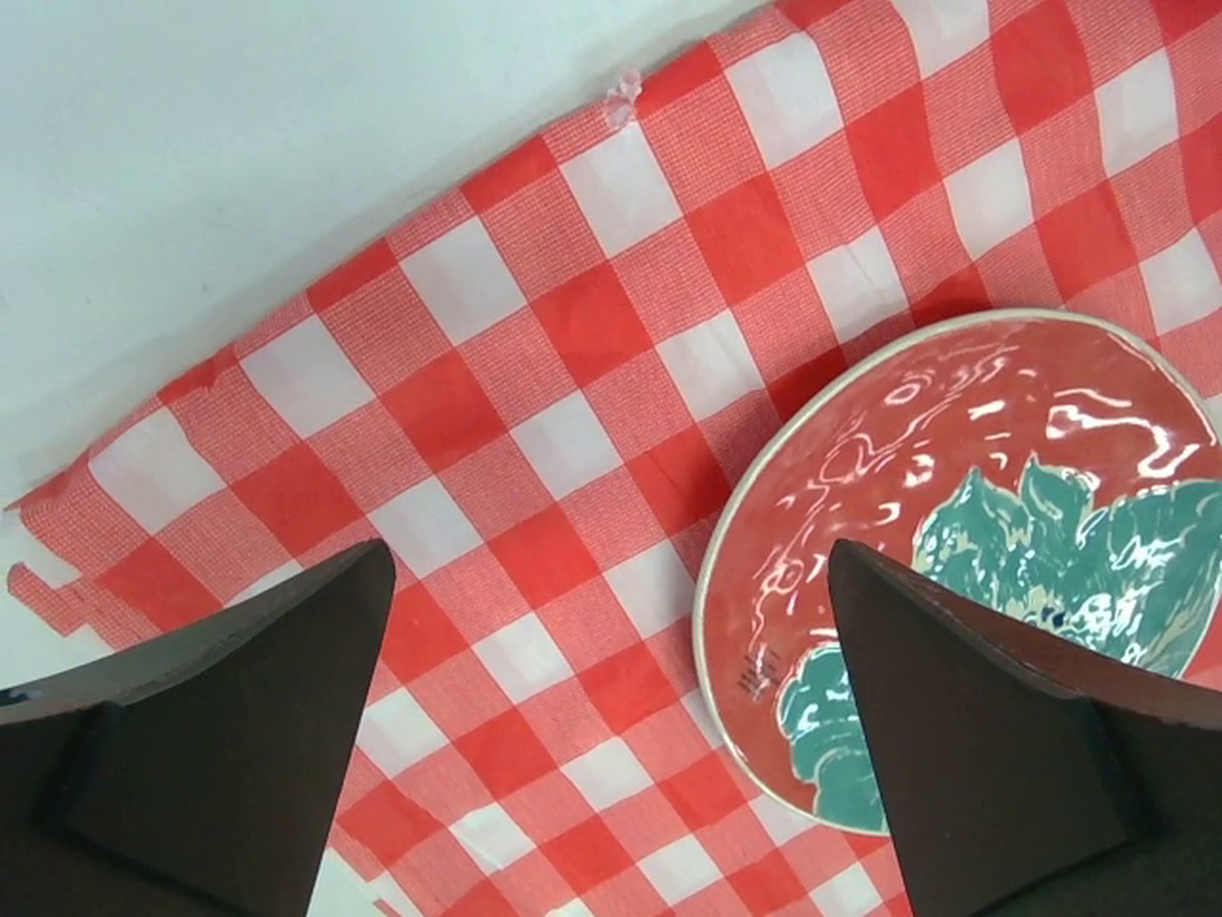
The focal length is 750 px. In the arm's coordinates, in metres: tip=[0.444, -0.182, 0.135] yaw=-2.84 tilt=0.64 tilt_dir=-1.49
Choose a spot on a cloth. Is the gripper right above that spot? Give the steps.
Cloth: at (527, 392)
Where the gripper would land: (561, 435)
Offset right in the image: about -0.011 m
Offset up in the image: about 0.015 m
Image right, in the arm's axes = (cos(yaw), sin(yaw)) = (cos(-2.84), sin(-2.84)) = (-0.955, -0.297)
Image up, in the arm's axes = (-sin(yaw), cos(yaw)) = (0.297, -0.955)
Move = offset right * image right + offset up * image up = -0.011 * (-0.955, -0.297) + 0.015 * (0.297, -0.955) = (0.015, -0.011) m
Target = tip + move = (0.444, -0.182) + (0.015, -0.011) = (0.459, -0.193) m
Distance to move = sqrt(0.015^2 + (-0.011)^2) = 0.019 m
Lined up (within 0.02 m)? 0.019 < 0.02, so yes
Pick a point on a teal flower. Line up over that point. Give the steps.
Teal flower: at (1121, 577)
Where the gripper would land: (561, 435)
Offset right in the image: about 0.227 m
Offset up in the image: about -0.068 m
Image right, in the arm's axes = (cos(yaw), sin(yaw)) = (cos(-2.84), sin(-2.84)) = (-0.955, -0.297)
Image up, in the arm's axes = (-sin(yaw), cos(yaw)) = (0.297, -0.955)
Move = offset right * image right + offset up * image up = 0.227 * (-0.955, -0.297) + (-0.068) * (0.297, -0.955) = (-0.237, -0.002) m
Target = tip + move = (0.444, -0.182) + (-0.237, -0.002) = (0.207, -0.184) m
Distance to move = sqrt((-0.237)^2 + (-0.002)^2) = 0.237 m
Already lined up (within 0.02 m)? 0.237 >= 0.02, so no
